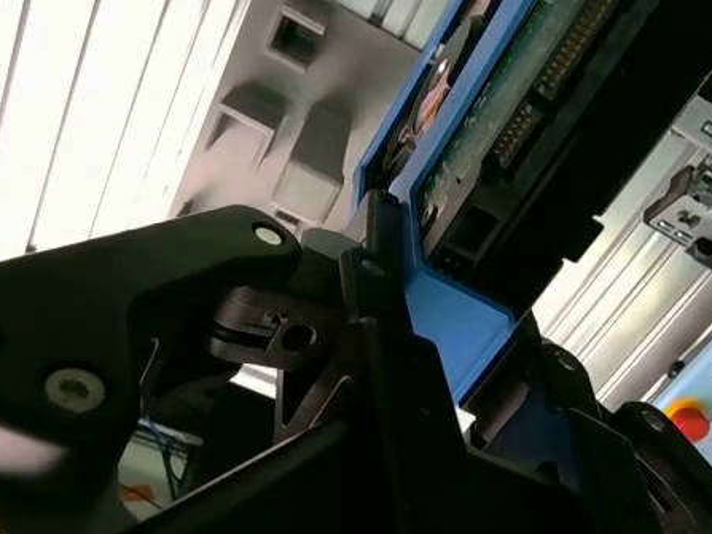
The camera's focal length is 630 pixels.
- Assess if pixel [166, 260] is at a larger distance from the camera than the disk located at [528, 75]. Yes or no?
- no
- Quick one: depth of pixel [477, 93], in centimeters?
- approx. 14.7 cm
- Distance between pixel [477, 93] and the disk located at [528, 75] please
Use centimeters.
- approx. 2.4 cm
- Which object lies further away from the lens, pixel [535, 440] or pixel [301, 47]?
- pixel [301, 47]
